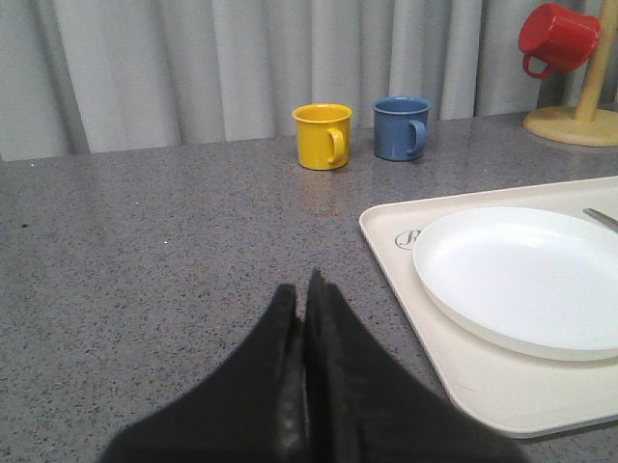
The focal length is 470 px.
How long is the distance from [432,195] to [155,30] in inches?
16.96

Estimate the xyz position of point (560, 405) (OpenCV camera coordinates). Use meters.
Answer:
(0.148, 0.116, 0.282)

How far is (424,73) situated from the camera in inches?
28.96

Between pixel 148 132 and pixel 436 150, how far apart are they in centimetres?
42.2

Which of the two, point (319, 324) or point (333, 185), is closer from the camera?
point (319, 324)

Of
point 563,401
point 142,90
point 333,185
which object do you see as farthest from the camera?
point 142,90

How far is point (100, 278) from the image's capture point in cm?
42.4

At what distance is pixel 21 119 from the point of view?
26.53 inches

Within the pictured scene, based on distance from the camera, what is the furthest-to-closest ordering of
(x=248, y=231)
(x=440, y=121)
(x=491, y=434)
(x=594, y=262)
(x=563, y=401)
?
(x=440, y=121) > (x=248, y=231) > (x=594, y=262) > (x=563, y=401) > (x=491, y=434)

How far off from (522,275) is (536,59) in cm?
41.8

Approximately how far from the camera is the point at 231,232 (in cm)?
48.5

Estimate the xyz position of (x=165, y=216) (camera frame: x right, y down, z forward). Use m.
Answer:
(-0.159, 0.007, 0.524)

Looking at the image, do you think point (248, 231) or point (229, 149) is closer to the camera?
point (248, 231)

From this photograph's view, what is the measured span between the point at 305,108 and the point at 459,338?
0.391 m

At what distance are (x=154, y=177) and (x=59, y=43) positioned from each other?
9.11 inches

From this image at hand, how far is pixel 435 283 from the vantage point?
0.389 metres

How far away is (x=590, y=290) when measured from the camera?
37.0cm

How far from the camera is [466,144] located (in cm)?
68.0

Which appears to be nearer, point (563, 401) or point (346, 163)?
point (563, 401)

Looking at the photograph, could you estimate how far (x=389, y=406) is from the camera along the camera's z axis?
0.222 feet

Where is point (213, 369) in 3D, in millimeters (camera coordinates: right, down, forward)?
(-63, 106, 314)

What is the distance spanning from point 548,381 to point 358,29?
0.541m

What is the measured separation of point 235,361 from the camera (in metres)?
0.081
